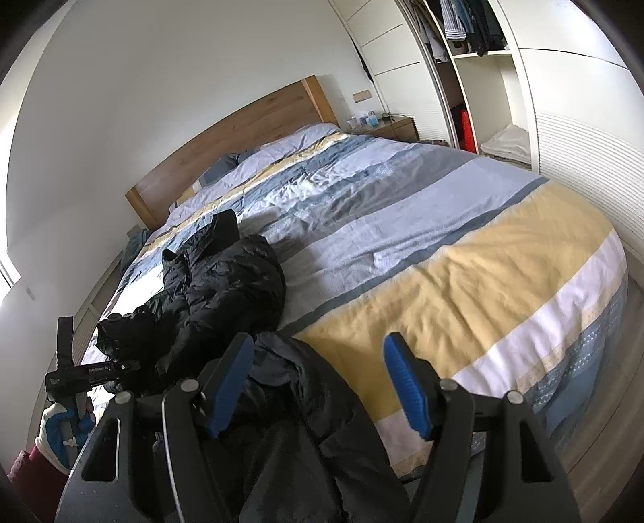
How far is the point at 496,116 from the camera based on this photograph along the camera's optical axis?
111.5cm

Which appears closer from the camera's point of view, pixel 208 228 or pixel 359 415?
pixel 359 415

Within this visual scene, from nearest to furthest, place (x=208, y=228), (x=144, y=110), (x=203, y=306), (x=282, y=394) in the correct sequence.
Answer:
1. (x=282, y=394)
2. (x=203, y=306)
3. (x=208, y=228)
4. (x=144, y=110)

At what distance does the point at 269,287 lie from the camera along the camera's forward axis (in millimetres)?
391

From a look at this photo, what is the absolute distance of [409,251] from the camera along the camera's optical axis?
393 mm

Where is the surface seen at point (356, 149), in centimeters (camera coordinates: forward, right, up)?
(99.7, 16.6, 54.6)

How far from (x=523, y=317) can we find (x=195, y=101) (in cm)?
225.1

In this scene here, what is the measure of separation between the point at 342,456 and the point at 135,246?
221.4cm

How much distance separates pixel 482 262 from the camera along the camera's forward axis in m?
0.305

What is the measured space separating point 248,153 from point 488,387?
1.971 meters

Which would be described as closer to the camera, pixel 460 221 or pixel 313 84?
pixel 460 221

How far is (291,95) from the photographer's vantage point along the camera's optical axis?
5.254 ft

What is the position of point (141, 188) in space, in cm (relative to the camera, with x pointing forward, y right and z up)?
(164.8, -154.9, 72.7)

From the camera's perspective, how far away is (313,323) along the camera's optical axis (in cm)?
36.6

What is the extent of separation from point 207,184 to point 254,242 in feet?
4.922

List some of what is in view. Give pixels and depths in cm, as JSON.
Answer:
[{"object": "bed", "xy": [463, 258], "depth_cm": 33.0}, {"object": "wardrobe", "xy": [475, 93], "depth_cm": 101.4}, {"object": "wooden headboard", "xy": [242, 133], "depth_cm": 167.5}]

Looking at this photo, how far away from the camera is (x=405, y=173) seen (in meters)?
0.589

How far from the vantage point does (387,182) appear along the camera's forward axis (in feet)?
1.954
